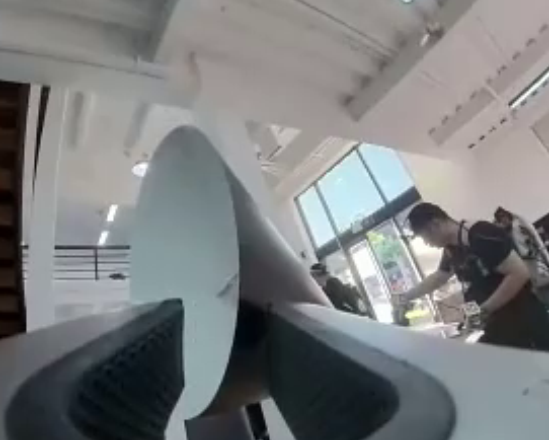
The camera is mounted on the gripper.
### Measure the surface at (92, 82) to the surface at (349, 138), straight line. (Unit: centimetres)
226.0 cm

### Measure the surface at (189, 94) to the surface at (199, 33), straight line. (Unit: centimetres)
38.2 cm

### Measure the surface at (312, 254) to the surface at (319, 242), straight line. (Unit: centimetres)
37.9 cm

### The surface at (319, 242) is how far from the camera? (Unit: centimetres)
836.3 cm

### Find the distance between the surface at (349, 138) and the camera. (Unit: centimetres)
282.7 cm

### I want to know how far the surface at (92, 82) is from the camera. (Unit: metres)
1.327 m

